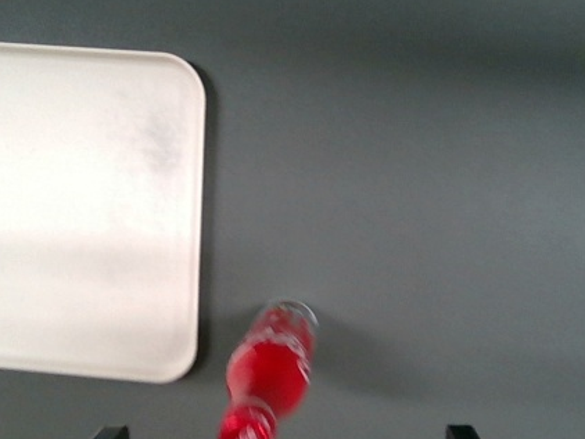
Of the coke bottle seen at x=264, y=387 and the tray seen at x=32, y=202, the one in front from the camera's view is the coke bottle.
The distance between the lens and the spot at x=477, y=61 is 41.2 cm.
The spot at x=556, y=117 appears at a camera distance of 41.1 cm.
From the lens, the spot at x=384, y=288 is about 43.6 cm away.
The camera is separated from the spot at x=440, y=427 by 44.4 cm.
